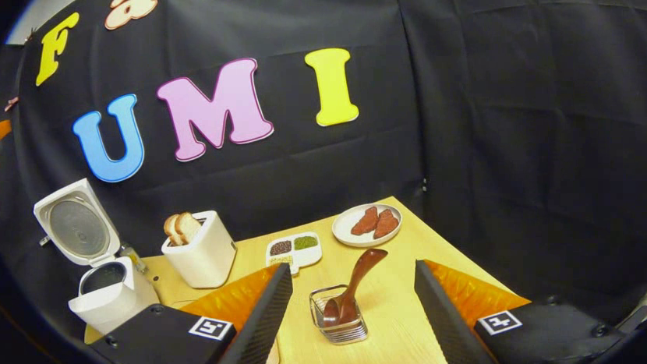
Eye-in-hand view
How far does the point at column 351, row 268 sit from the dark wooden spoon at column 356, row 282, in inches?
8.7 in
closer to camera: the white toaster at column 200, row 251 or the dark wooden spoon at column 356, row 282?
the dark wooden spoon
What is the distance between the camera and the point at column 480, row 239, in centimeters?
81.5 cm
